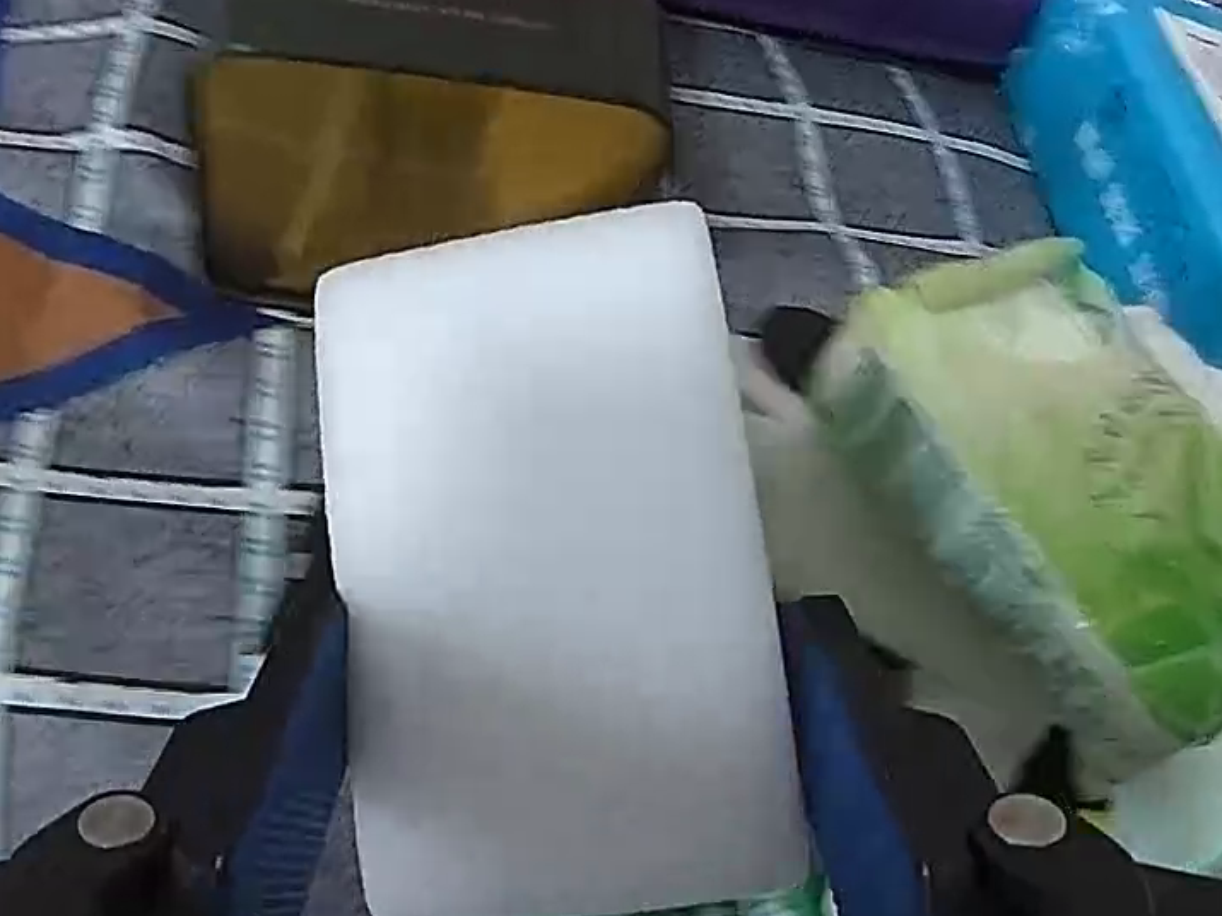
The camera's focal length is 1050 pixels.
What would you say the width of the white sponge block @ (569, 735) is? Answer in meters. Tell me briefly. Just about 0.047 metres.
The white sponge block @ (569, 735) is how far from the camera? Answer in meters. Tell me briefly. Somewhere near 0.106 metres.
